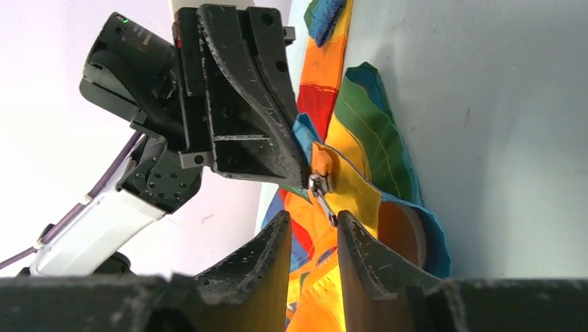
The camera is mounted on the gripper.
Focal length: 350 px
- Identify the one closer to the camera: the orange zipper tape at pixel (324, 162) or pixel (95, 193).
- The orange zipper tape at pixel (324, 162)
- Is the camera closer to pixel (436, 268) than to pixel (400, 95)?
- Yep
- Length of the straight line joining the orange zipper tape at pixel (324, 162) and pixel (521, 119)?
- Approx. 3.5 inches
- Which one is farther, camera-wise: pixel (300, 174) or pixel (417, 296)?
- Pixel (300, 174)
